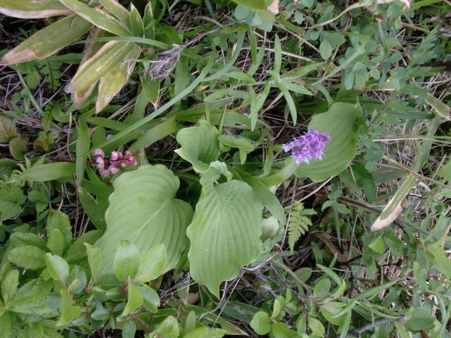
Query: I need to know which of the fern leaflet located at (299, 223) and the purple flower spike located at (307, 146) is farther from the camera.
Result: The fern leaflet.
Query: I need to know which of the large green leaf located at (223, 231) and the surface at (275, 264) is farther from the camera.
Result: The surface at (275, 264).
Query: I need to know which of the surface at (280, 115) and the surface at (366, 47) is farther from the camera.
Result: The surface at (280, 115).
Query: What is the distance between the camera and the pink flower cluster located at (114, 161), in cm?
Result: 45.1 centimeters.
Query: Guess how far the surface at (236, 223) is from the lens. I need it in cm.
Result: 45.3 centimeters.
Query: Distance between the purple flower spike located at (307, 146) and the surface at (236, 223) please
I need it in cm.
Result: 10.6 centimeters.
